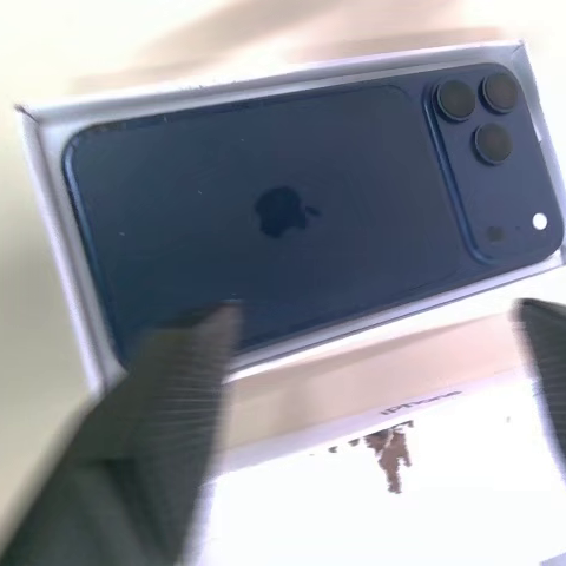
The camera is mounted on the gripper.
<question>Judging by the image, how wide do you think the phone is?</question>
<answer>3.1in.</answer>
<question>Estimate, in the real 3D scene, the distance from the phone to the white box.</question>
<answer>2.7in.</answer>
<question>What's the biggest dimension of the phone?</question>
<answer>6.5in.</answer>
